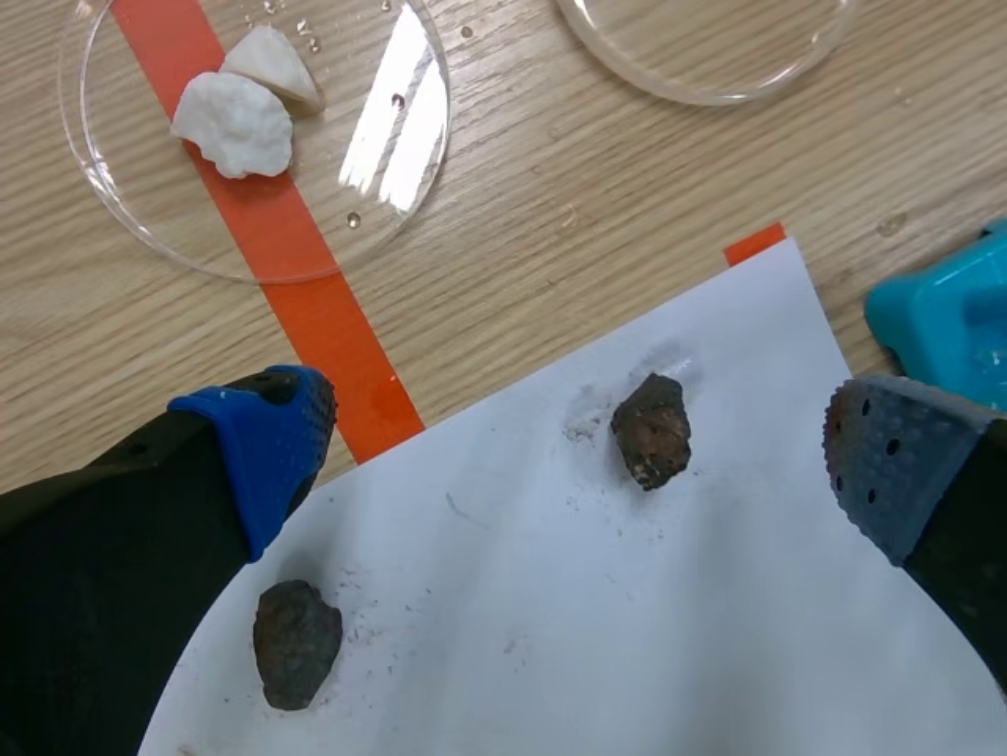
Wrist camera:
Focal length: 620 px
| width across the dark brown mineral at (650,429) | 0.7 inches |
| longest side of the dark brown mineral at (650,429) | 1.1 inches |
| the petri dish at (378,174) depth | 6.3 inches |
